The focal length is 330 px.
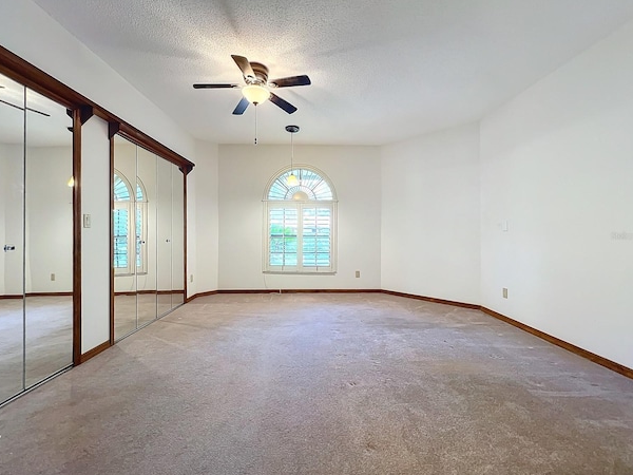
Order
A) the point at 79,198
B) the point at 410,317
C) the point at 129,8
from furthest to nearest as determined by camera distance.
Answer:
the point at 410,317 → the point at 79,198 → the point at 129,8

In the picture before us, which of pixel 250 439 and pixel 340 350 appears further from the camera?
pixel 340 350

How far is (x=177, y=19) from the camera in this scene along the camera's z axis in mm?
2469

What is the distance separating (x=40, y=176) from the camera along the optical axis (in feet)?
8.05

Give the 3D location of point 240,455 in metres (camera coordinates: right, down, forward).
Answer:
(-0.40, 1.13, 1.70)

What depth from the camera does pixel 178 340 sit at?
3485 mm

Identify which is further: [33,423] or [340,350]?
[340,350]

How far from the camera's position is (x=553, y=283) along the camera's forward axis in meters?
3.43

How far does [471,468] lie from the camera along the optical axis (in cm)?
162

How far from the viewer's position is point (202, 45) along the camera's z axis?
281cm

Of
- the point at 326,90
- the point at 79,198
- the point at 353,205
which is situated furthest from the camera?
the point at 353,205

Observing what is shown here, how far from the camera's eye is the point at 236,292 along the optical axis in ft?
20.1

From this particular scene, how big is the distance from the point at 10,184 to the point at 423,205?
17.0 ft

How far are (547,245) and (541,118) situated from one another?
1.39 meters

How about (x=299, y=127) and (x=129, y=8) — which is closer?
(x=129, y=8)

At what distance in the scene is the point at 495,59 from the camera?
10.1ft

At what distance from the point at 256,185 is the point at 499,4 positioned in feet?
14.9

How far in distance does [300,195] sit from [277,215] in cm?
57

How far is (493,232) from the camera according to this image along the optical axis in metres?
4.55

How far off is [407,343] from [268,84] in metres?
2.92

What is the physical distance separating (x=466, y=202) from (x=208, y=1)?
169 inches

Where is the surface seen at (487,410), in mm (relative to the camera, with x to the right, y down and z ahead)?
(1110, 1118, 2132)

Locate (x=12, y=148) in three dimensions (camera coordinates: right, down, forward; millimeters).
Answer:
(-2114, -619, 2239)
